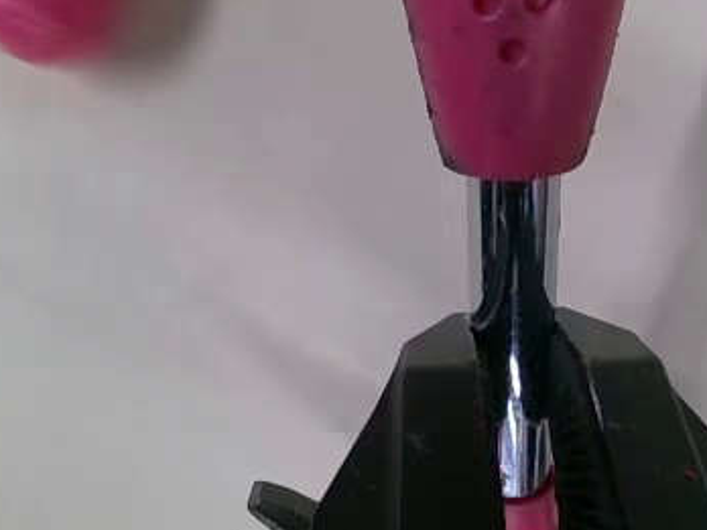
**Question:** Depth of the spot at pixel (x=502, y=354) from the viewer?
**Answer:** About 3.6 in

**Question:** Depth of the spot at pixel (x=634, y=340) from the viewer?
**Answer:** About 3.2 in

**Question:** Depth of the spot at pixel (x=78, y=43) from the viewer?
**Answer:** About 5.2 in

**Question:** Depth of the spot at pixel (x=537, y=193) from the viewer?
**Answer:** About 3.5 in

